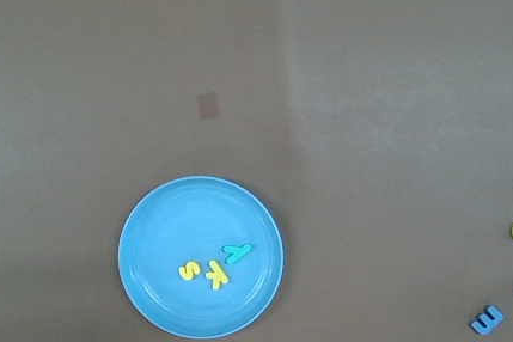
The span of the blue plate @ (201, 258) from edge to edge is 19.7 cm.
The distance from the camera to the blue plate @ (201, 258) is 57.3 cm.
